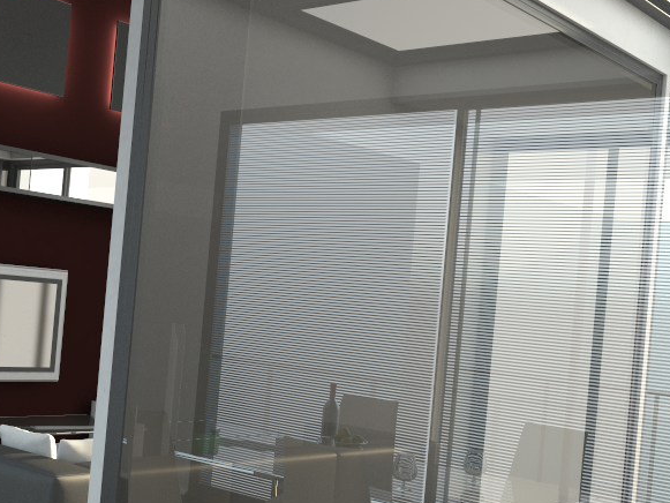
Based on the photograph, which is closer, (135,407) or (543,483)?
(543,483)

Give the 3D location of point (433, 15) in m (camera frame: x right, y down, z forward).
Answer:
(0.19, -0.47, 2.05)

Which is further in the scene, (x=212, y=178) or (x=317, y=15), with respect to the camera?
(x=212, y=178)

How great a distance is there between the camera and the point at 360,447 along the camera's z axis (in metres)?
2.06

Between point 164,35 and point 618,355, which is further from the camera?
point 164,35

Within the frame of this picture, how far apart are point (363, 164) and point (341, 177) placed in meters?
0.06

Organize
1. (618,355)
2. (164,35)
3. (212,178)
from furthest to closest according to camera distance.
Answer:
(164,35) → (212,178) → (618,355)

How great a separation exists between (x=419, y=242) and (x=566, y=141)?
1.16 ft

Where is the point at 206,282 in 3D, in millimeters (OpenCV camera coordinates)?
(-300, 72, 2390)

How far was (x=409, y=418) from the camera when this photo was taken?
199 centimetres

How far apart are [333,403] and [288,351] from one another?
0.17 meters

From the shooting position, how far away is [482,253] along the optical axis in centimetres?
192

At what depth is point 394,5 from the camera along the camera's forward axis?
211 cm

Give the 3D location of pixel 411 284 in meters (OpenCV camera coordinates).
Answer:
(0.15, 0.07, 2.02)

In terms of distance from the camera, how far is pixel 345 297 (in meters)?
2.12

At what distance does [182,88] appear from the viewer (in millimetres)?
2510

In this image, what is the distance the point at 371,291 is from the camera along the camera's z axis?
2079 mm

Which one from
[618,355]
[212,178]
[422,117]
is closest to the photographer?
[618,355]

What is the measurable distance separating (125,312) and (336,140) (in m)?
0.76

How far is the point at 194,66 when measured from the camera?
2.49 m

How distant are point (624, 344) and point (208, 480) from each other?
1.05 metres

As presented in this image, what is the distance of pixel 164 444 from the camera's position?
2.43 m

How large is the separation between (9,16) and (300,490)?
229 inches
